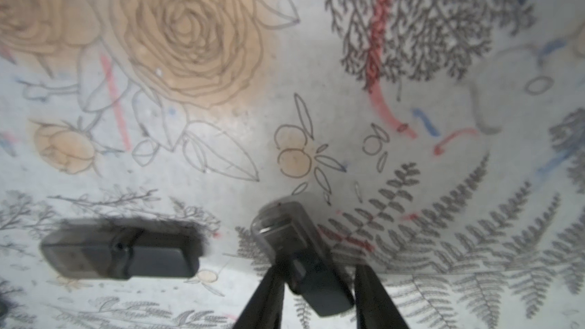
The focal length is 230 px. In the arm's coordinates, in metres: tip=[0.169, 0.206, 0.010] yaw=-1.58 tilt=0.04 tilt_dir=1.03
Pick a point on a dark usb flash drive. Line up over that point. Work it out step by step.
Dark usb flash drive: at (295, 244)
Spot straight below the gripper: (320, 278)
Error right in the image ≈ -0.008 m
Error up in the image ≈ 0.024 m
Image right, in the arm's axes = (cos(yaw), sin(yaw)) = (cos(-1.58), sin(-1.58)) = (-0.009, -1.000)
Image up, in the arm's axes = (-sin(yaw), cos(yaw)) = (1.000, -0.009)
Move = error right × image right + error up × image up = -0.008 × (-0.009, -1.000) + 0.024 × (1.000, -0.009) = (0.024, 0.008) m
Goal = tip + move = (0.169, 0.206) + (0.024, 0.008) = (0.193, 0.214) m
Distance to move = √(0.024² + 0.008²) = 0.025 m
Lined up to begin with (within 0.02 m)? 0.025 ≥ 0.02, so no
